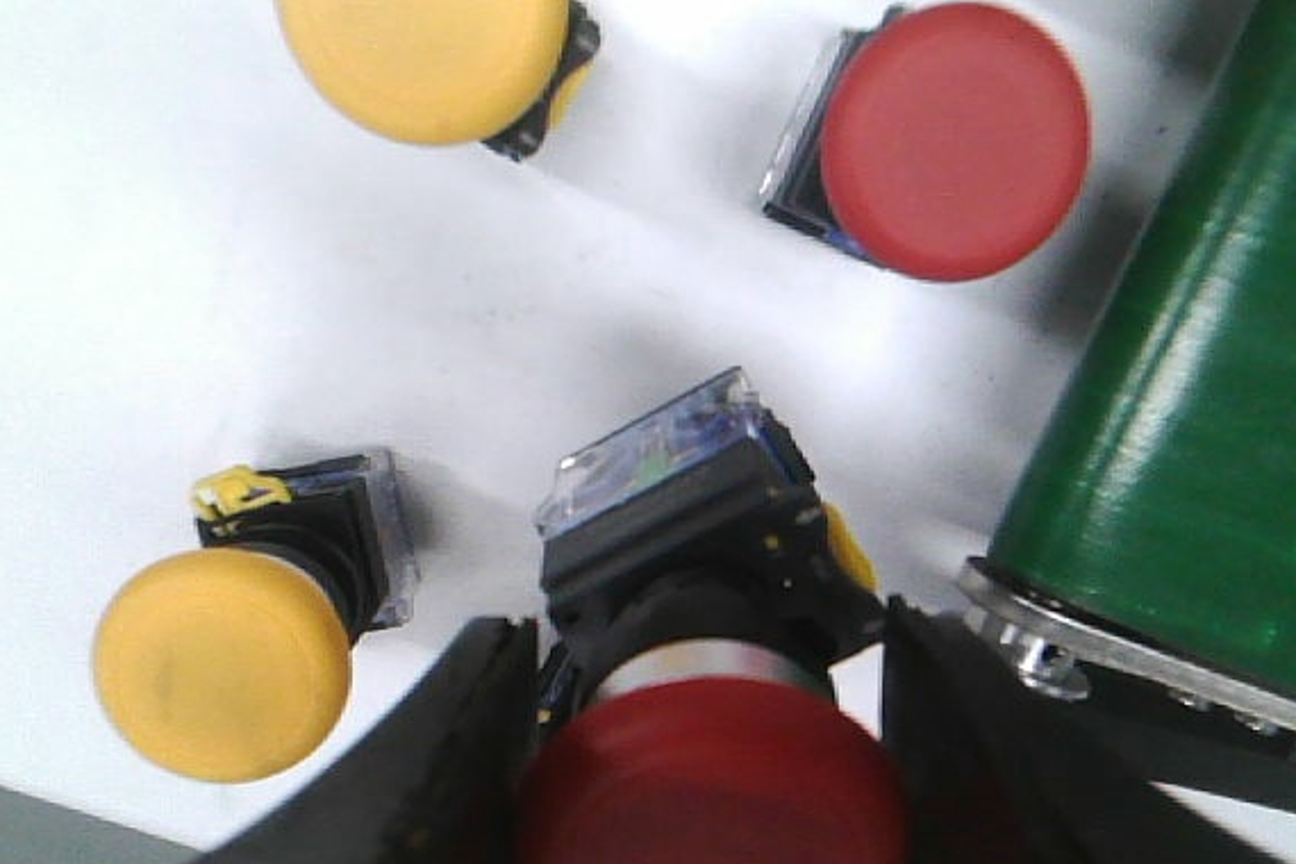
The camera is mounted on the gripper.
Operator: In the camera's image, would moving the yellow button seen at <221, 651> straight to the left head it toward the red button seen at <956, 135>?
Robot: No
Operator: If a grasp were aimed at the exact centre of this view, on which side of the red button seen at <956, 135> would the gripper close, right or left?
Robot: Left
